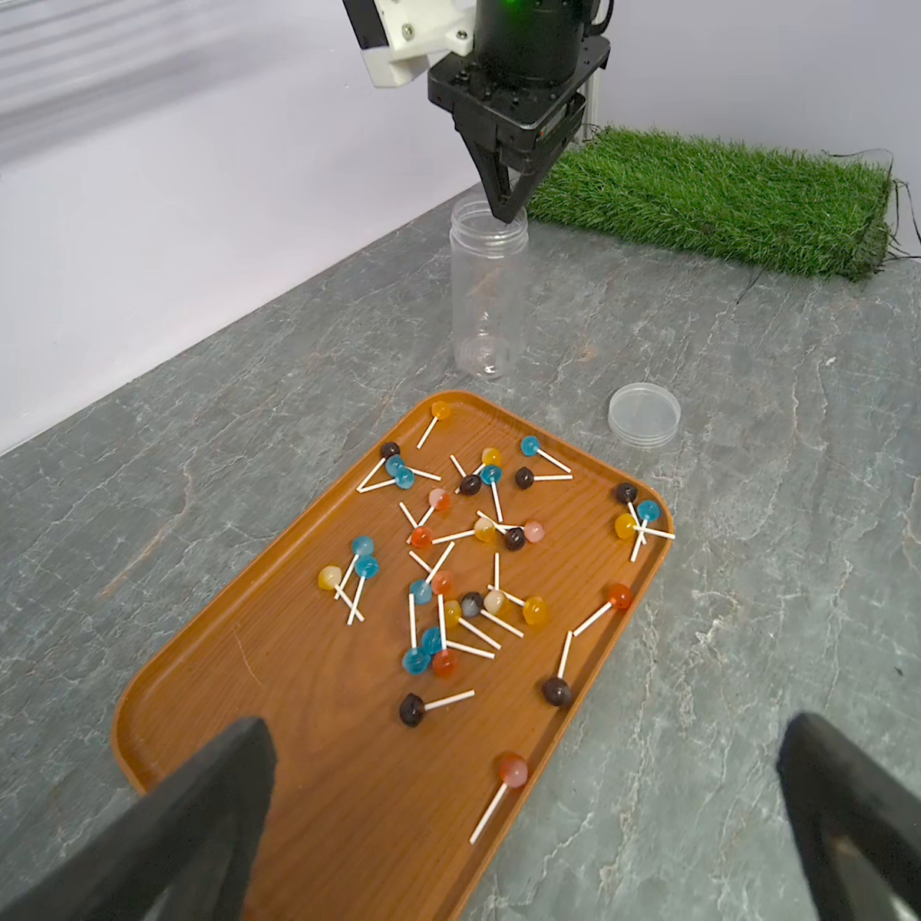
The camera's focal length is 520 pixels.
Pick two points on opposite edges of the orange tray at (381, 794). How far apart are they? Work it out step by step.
True size ≈ 22.4 cm
Opposite edges: (236, 579), (547, 760)
Size in the image = √((547 - 236)² + (760 - 579)²) = 360 px
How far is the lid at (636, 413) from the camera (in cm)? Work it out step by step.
True size ≈ 5.5 cm
Opposite edges: (608, 409), (679, 420)
Size in the image = √((679 - 608)² + (420 - 409)²) = 72 px
Distance from the camera = focal length × true size / size in the image = 520 × 5.5 / 72 = 39.7 cm
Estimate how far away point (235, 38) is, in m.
0.447
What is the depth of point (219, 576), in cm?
35.3
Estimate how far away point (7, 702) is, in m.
0.312
